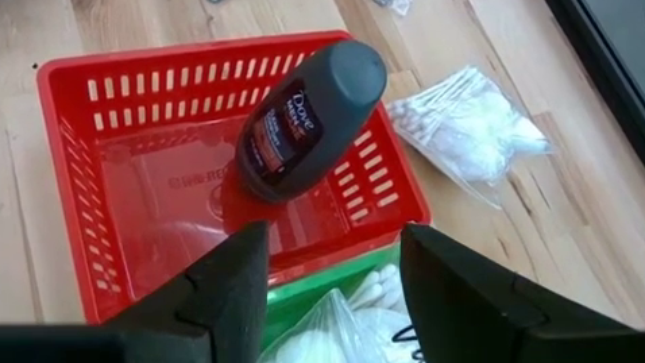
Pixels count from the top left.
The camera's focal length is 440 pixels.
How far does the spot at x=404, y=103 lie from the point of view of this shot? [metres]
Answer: 0.286 m
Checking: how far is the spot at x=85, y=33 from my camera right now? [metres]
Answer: 0.238 m
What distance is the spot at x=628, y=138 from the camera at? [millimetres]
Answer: 390 mm
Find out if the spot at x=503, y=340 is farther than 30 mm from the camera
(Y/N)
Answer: Y
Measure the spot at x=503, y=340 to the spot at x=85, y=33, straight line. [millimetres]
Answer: 260 mm
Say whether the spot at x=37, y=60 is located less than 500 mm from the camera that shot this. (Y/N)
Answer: Y
